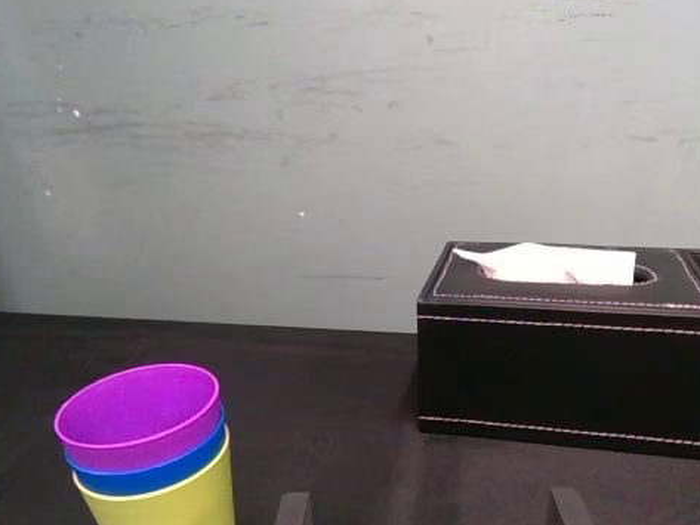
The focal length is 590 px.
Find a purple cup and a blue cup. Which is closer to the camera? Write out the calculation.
Purple cup: at (138, 417), depth ≈ 26.4 cm
Blue cup: at (151, 479), depth ≈ 21.9 cm
Depths: 21.9 < 26.4
Closer to the camera: blue cup
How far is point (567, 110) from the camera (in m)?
0.66
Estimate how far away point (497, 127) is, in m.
0.68
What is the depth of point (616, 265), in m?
0.36
